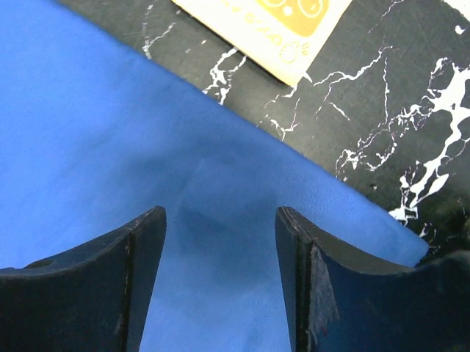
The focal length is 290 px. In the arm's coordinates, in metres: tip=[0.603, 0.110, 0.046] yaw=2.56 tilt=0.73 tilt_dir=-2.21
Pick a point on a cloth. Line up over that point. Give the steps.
Cloth: at (108, 138)
Where the gripper would land: (219, 204)
Offset right in the picture ≈ -0.058 m
Offset up in the picture ≈ 0.036 m
Picture right, in the arm's axes = (cos(yaw), sin(yaw)) = (cos(2.56), sin(2.56)) = (-0.836, 0.549)
Picture up, in the arm's axes = (-sin(yaw), cos(yaw)) = (-0.549, -0.836)
Move = offset right × picture right + offset up × picture up = -0.058 × (-0.836, 0.549) + 0.036 × (-0.549, -0.836) = (0.029, -0.062) m
New position = tip + move = (0.603, 0.110) + (0.029, -0.062) = (0.632, 0.048) m
Distance to move = √(0.029² + (-0.062)²) = 0.068 m
Lined up already (within 0.02 m)? 0.068 ≥ 0.02, so no
